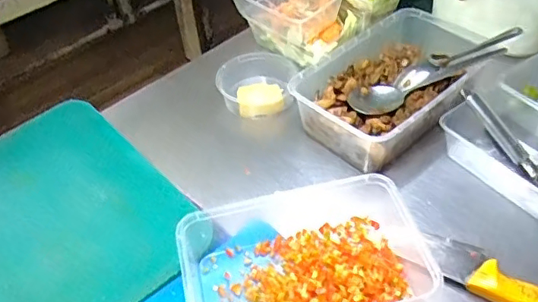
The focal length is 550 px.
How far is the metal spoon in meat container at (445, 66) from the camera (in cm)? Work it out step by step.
Edge pixels: (351, 108), (523, 31)
Actual span ≈ 24.3 cm
Apparent span = √((523 - 351)² + (108 - 31)²) = 188 px
Depth = focal length × actual span / apparent span = 550 × 24.3 / 188 = 71.1 cm
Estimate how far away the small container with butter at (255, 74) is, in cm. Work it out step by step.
Edge pixels: (216, 71), (298, 71)
Actual span ≈ 11.7 cm
Apparent span = 298 - 216 = 82 px
Depth = focal length × actual span / apparent span = 550 × 11.7 / 82 = 78.5 cm
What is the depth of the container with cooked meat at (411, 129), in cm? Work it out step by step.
Edge pixels: (310, 137), (473, 32)
Actual span ≈ 26.0 cm
Apparent span = √((473 - 310)² + (137 - 32)²) = 194 px
Depth = focal length × actual span / apparent span = 550 × 26.0 / 194 = 73.7 cm
